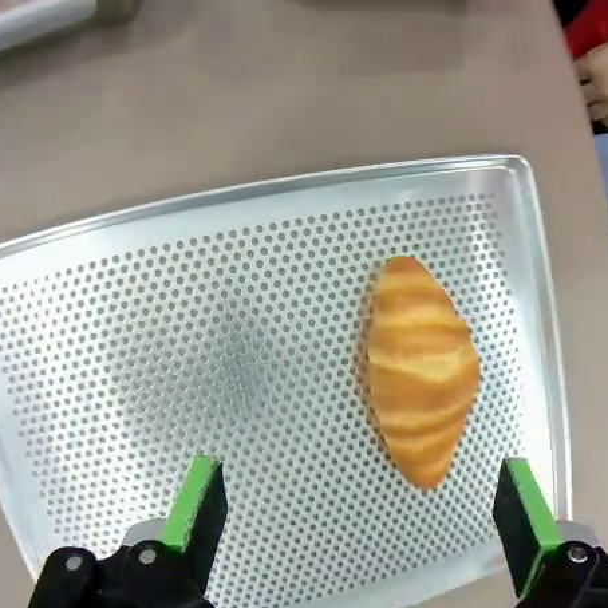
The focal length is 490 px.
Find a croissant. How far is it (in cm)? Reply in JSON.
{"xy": [422, 374], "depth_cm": 26.8}
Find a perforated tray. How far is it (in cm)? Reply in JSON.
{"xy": [134, 340], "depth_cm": 27.0}
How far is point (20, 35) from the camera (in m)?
0.205
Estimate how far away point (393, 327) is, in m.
0.276
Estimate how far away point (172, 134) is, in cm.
26.8
